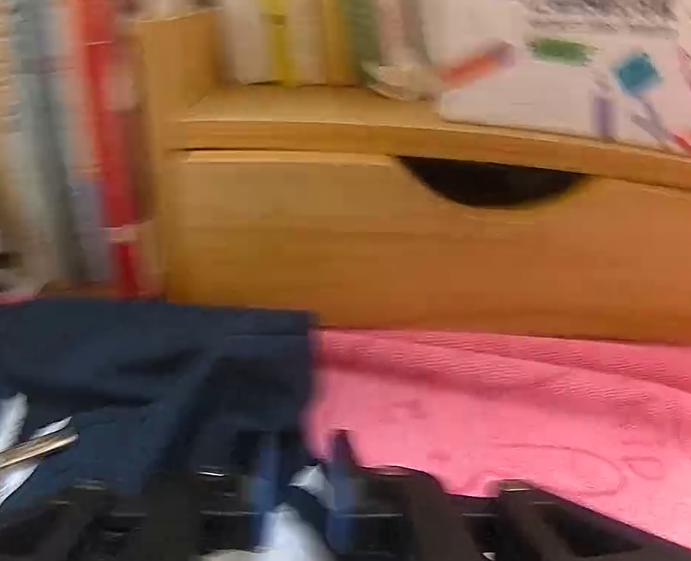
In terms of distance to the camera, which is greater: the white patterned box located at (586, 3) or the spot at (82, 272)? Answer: the spot at (82, 272)
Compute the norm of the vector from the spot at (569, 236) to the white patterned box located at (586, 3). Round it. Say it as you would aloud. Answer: nine centimetres
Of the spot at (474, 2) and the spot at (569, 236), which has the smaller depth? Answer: the spot at (474, 2)
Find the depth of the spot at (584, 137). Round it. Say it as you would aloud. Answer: nineteen centimetres
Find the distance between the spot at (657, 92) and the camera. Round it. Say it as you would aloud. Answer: eighteen centimetres
